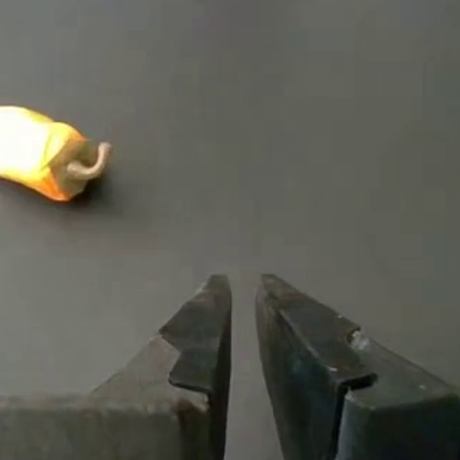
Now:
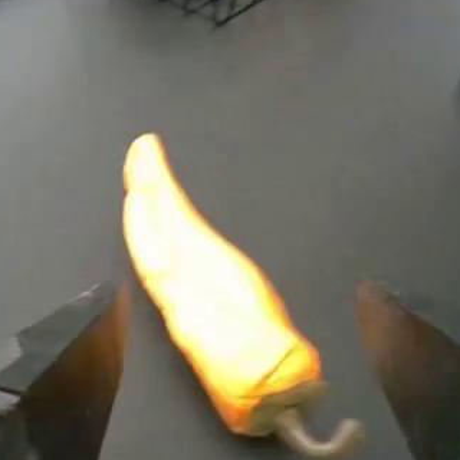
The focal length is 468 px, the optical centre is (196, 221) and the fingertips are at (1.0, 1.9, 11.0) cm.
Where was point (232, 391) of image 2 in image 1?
[34, 170]
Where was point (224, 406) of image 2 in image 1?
[38, 183]
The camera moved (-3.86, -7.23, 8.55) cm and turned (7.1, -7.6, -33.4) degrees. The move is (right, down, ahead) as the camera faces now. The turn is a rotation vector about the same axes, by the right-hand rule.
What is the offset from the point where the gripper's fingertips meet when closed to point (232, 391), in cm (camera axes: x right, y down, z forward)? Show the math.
Match in image 1: (34, 170)
Lens distortion: small
With the camera's turn undone = (34, 170) rotated by (-7.1, 7.6, 33.4) degrees = (135, 166)
Shift in y = 166 - 391 = -225 px
Pixels from centre = 166 - 221 = -55 px
Depth = (focal length * move down - pixels from centre * move ahead) / shift = (468 * (-7.23) - (-55) * 8.55) / (-225) = (-3383.64 - (-470.25)) / (-225) = -2913.39 / (-225) = 12.9 cm
Right of the camera = (x - centre x) * depth / focal length = (232 - 196) * 12.9 / 468 = 1.0 cm
Down from the camera = (y - centre y) * depth / focal length = (391 - 221) * 12.9 / 468 = 4.7 cm
From the fingertips = (right, down, depth) - fingertips = (1.0, 4.7, 12.9) - (1.0, 1.9, 11.0) = (0.0, 2.8, 1.9) cm
Between the fingers? no
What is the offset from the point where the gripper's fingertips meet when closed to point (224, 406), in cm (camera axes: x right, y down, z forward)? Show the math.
Match in image 1: (38, 183)
Lens distortion: small
With the camera's turn undone = (38, 183) rotated by (-7.1, 7.6, 33.4) degrees = (131, 178)
Shift in y = 178 - 406 = -228 px
Pixels from centre = 178 - 221 = -43 px
Depth = (focal length * move down - pixels from centre * move ahead) / shift = (468 * (-7.23) - (-43) * 8.55) / (-228) = (-3383.64 - (-367.65)) / (-228) = -3015.99 / (-228) = 13.2 cm
Right of the camera = (x - centre x) * depth / focal length = (224 - 196) * 13.2 / 468 = 0.8 cm
Down from the camera = (y - centre y) * depth / focal length = (406 - 221) * 13.2 / 468 = 5.2 cm
From the fingertips = (right, down, depth) - fingertips = (0.8, 5.2, 13.2) - (1.0, 1.9, 11.0) = (-0.2, 3.3, 2.2) cm
Between the fingers? no
